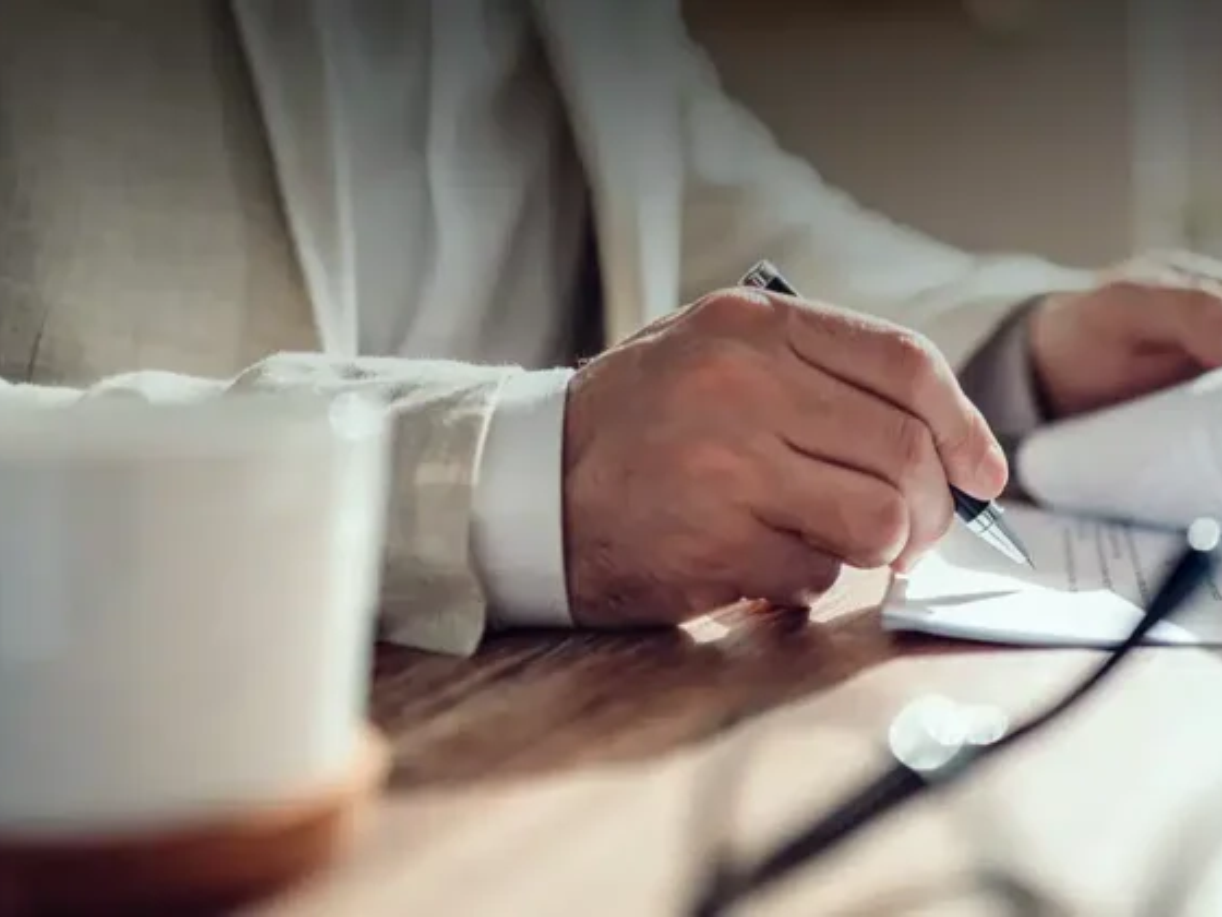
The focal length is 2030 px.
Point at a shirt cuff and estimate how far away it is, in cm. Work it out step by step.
Location: (522, 503)
Endpoints: (520, 625), (526, 372)
Size in the image = √((526 − 520)² + (625 − 372)²) = 253 px
Physical size ≈ 7.0 cm
Distance from the camera = focal length × physical size ÷ size in the image = 2030 × 7.0 ÷ 253 = 56.2 cm
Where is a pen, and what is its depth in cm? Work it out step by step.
Location: (965, 503)
Endpoints: (756, 265), (1026, 564)
Size in the image = √((1026 − 756)² + (564 − 265)²) = 403 px
Physical size ≈ 12.7 cm
Distance from the camera = focal length × physical size ÷ size in the image = 2030 × 12.7 ÷ 403 = 64.0 cm
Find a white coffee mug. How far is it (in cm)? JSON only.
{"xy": [92, 601], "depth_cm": 36.0}
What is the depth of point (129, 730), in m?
0.367
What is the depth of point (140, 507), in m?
0.359
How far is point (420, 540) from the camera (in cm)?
55.3
